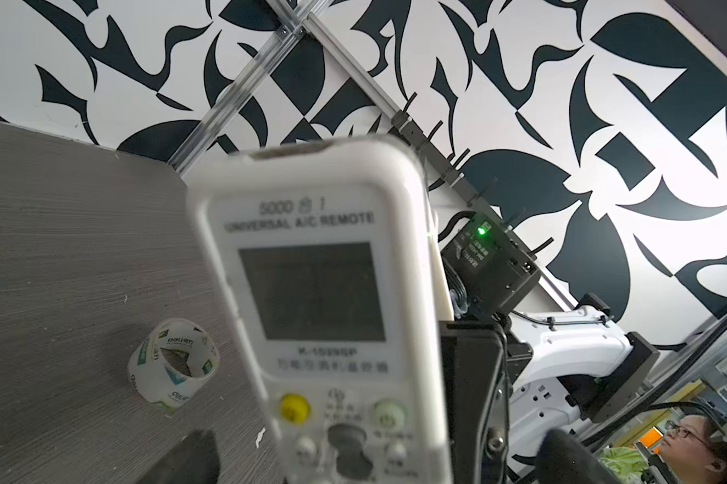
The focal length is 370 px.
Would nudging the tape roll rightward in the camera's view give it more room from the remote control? no
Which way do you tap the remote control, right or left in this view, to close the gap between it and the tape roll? left
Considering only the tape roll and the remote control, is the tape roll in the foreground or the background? the background
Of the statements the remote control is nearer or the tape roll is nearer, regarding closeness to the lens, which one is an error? the tape roll is nearer
